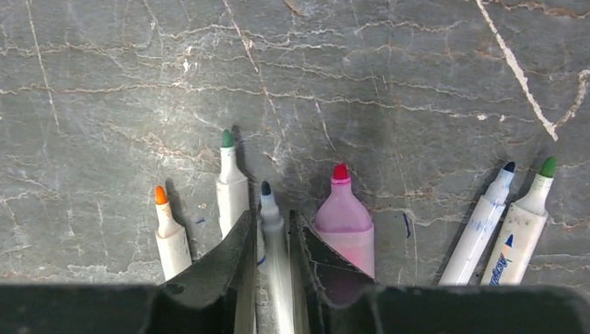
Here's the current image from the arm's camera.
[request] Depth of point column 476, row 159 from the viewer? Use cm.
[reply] Roughly 14.5 cm.
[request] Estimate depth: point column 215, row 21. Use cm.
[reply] Maybe 13.8 cm.
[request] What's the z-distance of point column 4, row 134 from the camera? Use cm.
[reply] The depth is 15.7 cm.
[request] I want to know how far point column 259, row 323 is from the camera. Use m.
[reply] Looks like 0.174 m.
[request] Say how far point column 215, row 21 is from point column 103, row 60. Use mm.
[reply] About 47 mm, straight-line.
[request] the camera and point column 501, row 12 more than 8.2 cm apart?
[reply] Yes
